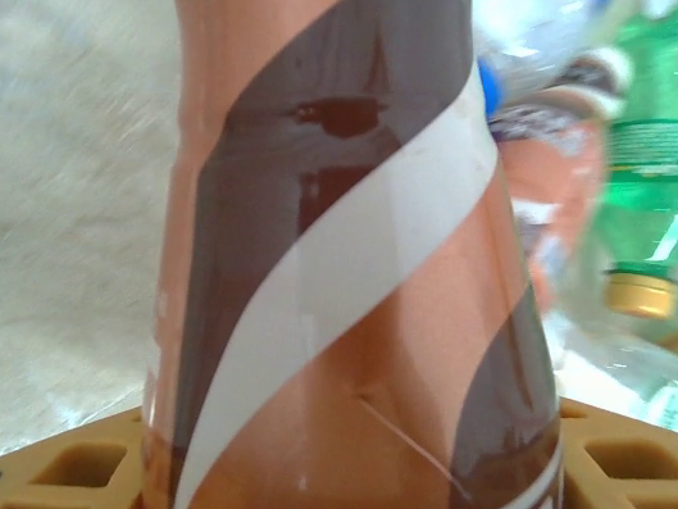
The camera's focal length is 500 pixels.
- Camera distance of the green bottle seen at <668, 183> in cm?
- 22.3 centimeters
- Camera distance of point <13, 216> in cm?
- 13.9 centimeters
- Camera distance of the brown bottle seen at <335, 249> in cm?
- 5.4 centimeters
